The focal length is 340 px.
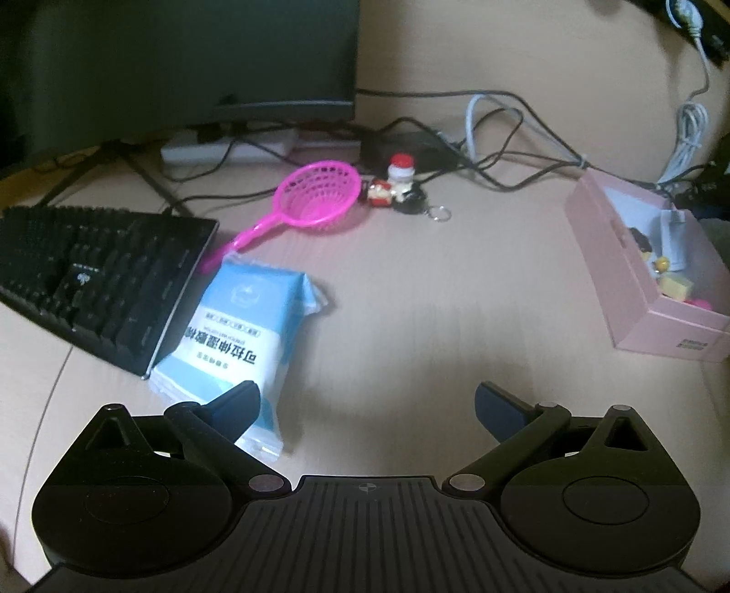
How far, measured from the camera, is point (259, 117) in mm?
237

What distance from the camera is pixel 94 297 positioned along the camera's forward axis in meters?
0.173

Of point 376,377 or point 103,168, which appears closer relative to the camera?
point 376,377

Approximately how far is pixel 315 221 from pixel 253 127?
172 mm

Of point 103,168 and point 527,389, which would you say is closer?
point 527,389

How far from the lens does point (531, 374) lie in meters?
0.198

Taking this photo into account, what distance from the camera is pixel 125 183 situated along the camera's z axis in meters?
0.299

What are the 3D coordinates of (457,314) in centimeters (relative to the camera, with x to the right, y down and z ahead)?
(5.4, 0.3, 22.4)

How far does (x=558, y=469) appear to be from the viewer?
60 mm

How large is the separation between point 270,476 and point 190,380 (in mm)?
110

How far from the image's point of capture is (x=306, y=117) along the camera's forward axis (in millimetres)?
237

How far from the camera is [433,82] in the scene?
30.9 centimetres

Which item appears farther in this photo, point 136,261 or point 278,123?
point 278,123

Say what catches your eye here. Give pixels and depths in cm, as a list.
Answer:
- pink box (607, 256): 23.5 cm
- monitor (183, 59): 18.9 cm
- black keyboard (101, 283): 17.8 cm
- pink toy strainer (315, 192): 26.3 cm
- blue-and-white wipes pack (237, 329): 16.3 cm
- power strip (257, 153): 31.0 cm

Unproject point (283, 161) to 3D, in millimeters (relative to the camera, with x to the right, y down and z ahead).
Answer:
(-94, -153, 323)

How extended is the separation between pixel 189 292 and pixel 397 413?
6.29 inches

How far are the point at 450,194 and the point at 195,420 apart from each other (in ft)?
0.975

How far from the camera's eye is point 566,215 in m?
0.311
